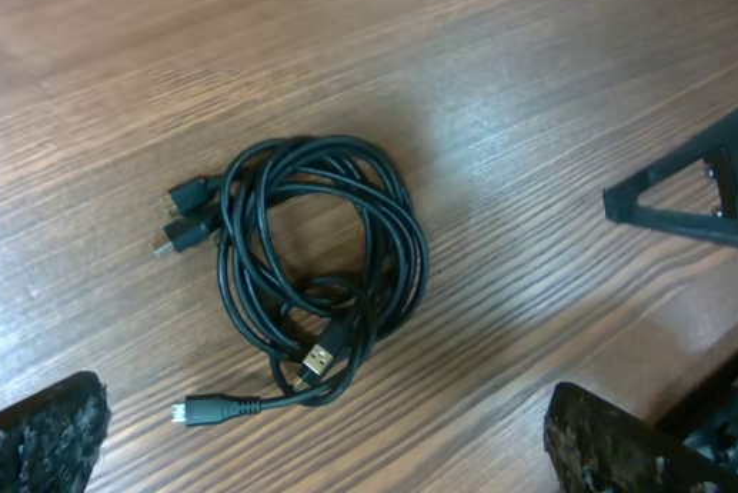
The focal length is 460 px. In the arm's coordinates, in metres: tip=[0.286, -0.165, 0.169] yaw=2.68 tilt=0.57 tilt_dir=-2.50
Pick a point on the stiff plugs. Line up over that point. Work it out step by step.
Stiff plugs: at (184, 217)
Going straight down, the gripper lands at: (246, 310)
Error right in the picture ≈ -0.034 m
Error up in the picture ≈ 0.050 m
Picture right, in the arm's axes = (cos(yaw), sin(yaw)) = (cos(2.68), sin(2.68)) = (-0.895, 0.445)
Picture up, in the arm's axes = (-sin(yaw), cos(yaw)) = (-0.445, -0.895)
Move = error right * picture right + error up * picture up = -0.034 * (-0.895, 0.445) + 0.050 * (-0.445, -0.895) = (0.008, -0.060) m
Target = tip + move = (0.286, -0.165) + (0.008, -0.060) = (0.294, -0.225) m
Length of the move = sqrt(0.008^2 + (-0.060)^2) = 0.061 m
Lined up before moving (within 0.02 m)? 0.061 >= 0.02, so no
